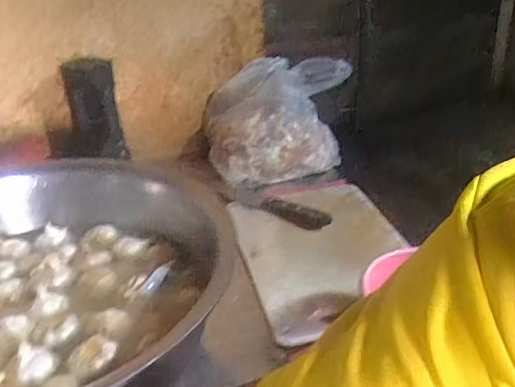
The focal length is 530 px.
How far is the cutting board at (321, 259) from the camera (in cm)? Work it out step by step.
Edges: (259, 301), (408, 242)
Real size ≈ 24.0 cm
Size in pixels = √((408 − 259)² + (301 − 242)²) = 160 px
Depth = focal length × real size / size in pixels = 530 × 24.0 / 160 = 79.5 cm
